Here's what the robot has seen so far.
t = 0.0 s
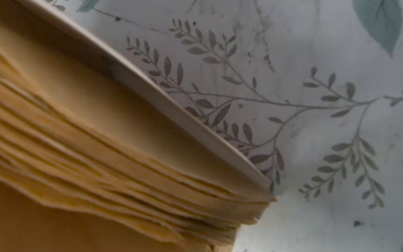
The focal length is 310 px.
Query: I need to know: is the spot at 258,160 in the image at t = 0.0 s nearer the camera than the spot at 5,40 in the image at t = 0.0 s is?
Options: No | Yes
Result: No
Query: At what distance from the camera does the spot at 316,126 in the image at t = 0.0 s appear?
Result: 5 in
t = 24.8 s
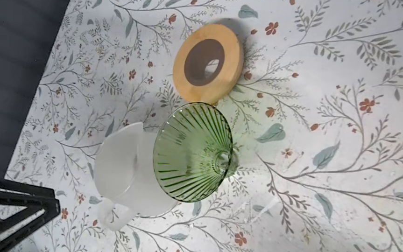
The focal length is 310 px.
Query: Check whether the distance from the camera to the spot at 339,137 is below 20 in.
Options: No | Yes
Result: Yes
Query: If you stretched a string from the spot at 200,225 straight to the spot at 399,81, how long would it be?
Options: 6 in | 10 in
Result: 10 in
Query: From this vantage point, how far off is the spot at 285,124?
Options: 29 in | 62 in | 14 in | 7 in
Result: 14 in
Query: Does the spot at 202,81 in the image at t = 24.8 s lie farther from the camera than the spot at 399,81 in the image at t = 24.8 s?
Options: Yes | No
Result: Yes
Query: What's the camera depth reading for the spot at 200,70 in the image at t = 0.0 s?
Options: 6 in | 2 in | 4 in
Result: 6 in
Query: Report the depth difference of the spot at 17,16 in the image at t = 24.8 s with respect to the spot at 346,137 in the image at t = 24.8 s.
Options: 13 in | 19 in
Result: 13 in
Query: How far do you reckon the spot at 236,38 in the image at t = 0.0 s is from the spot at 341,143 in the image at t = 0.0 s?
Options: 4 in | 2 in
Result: 2 in
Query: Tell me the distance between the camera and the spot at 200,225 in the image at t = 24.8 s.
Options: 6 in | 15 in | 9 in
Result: 15 in
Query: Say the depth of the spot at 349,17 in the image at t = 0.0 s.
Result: 5 in
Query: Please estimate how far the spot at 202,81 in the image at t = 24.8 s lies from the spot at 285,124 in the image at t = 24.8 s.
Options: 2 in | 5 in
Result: 5 in
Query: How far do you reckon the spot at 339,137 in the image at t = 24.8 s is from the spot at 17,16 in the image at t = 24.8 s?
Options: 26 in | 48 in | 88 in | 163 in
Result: 26 in
